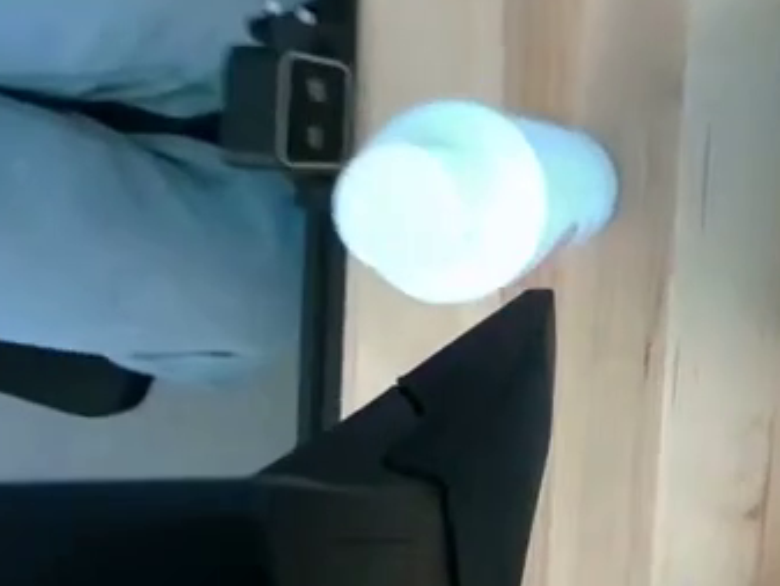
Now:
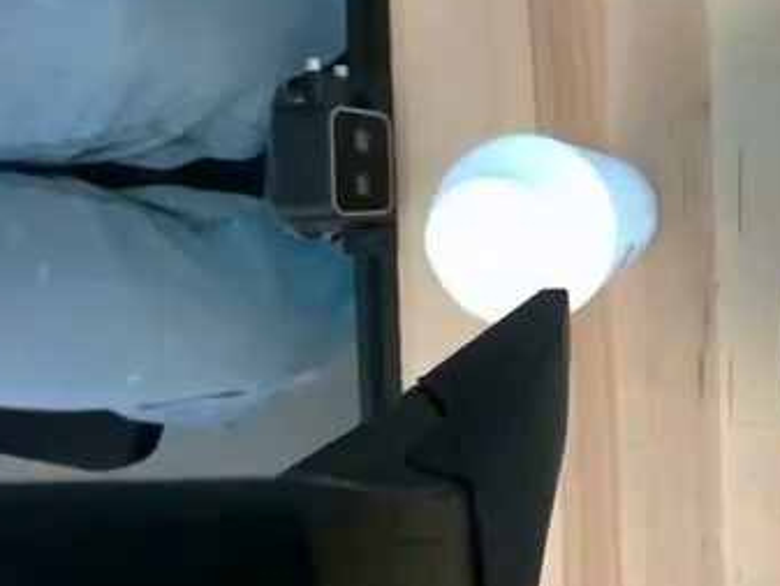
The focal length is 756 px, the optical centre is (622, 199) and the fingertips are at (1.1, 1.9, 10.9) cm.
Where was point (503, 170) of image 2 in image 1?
[432, 136]
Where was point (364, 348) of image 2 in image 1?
[313, 311]
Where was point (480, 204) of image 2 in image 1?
[401, 171]
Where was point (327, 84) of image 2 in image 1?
[287, 29]
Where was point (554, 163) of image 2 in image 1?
[486, 133]
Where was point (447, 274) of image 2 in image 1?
[359, 242]
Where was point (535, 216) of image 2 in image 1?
[457, 188]
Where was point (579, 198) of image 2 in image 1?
[510, 171]
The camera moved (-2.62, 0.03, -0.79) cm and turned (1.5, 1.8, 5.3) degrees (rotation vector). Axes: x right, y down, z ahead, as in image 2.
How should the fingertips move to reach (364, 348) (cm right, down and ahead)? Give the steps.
In image 1: (313, 311)
Lens distortion: small
Corrected for the turn = (313, 311) rotated by (-1.5, -1.8, -5.3) degrees = (296, 363)
Disparity in x = 296 - 364 = -68 px
Pixels from centre = 296 - 622 = -326 px
Depth = (focal length × move right - pixels from centre × move ahead) / disparity = (756 × (-2.62) - (-326) × (-0.79)) / (-68) = (-1980.72 - 257.54) / (-68) = -2238.26 / (-68) = 32.9 cm
Right of the camera = (x - centre x) × depth / focal length = (364 - 622) × 32.9 / 756 = -11.2 cm
Down from the camera = (y - centre y) × depth / focal length = (348 - 199) × 32.9 / 756 = 6.5 cm
From the fingertips = (right, down, depth) - fingertips = (-11.2, 6.5, 32.9) - (1.1, 1.9, 10.9) = (-12.3, 4.6, 22.0) cm
Is that point where the fingertips would close? no
